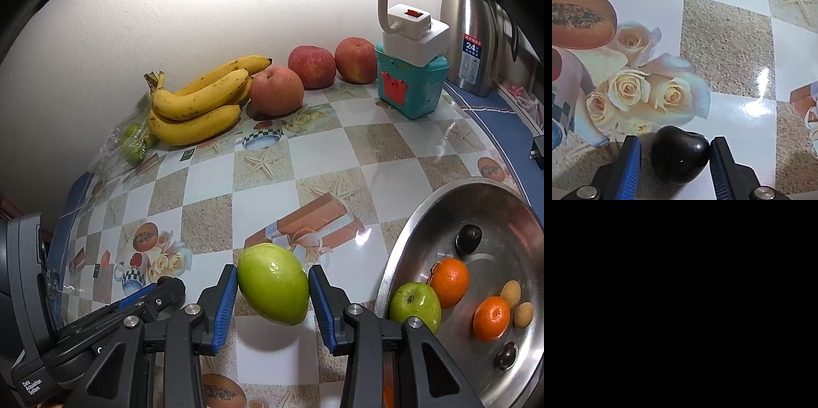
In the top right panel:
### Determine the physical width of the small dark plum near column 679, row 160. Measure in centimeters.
Roughly 2.7 cm.

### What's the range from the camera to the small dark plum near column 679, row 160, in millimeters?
Roughly 114 mm.

